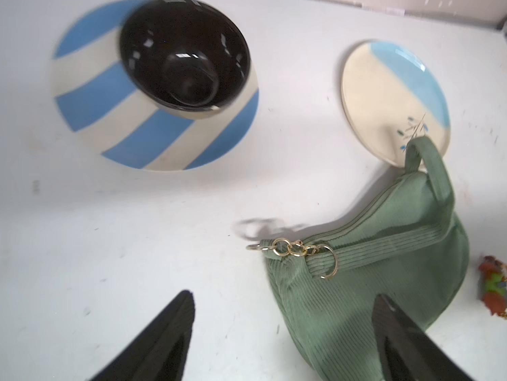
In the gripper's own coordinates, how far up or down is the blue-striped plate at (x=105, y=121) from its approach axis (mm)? Up 28 mm.
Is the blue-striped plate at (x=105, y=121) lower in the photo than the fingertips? No.
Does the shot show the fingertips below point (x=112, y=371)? No.
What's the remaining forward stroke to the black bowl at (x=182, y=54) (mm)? 203 mm.
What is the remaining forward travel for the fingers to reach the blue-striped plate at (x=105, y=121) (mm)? 159 mm.
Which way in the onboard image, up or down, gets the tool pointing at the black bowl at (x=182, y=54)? Up.
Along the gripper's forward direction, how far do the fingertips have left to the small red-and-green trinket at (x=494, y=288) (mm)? 154 mm.
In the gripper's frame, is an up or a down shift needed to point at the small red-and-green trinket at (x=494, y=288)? Down.
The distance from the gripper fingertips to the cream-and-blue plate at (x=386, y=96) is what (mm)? 348 mm.
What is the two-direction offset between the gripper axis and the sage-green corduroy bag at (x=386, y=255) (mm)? Right 120 mm, down 117 mm.
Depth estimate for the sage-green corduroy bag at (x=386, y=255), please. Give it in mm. 271 mm.
